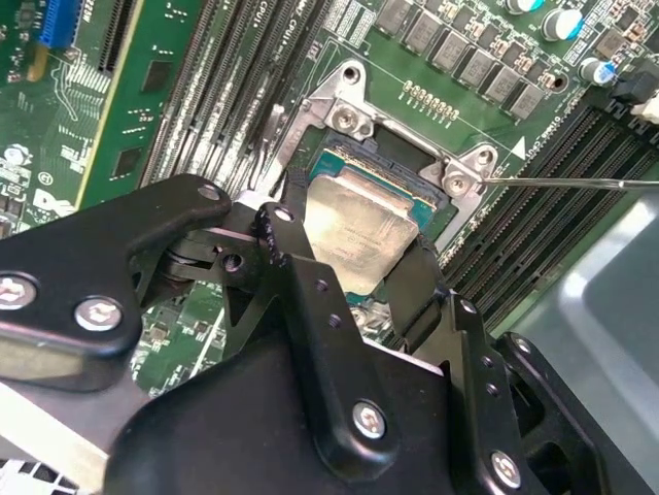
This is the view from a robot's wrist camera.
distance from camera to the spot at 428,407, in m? 0.080 metres.
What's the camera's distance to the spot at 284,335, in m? 0.078 metres.
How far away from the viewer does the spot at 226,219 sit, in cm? 10.7 centimetres.
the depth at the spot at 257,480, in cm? 5.3 centimetres.
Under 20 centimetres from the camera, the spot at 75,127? Yes.
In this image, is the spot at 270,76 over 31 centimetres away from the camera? No.
